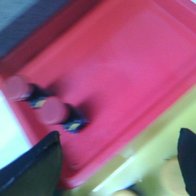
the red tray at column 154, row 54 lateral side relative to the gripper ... Right.
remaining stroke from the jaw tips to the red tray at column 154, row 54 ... 24.0 cm.
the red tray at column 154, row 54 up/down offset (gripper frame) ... 0.2 cm up.
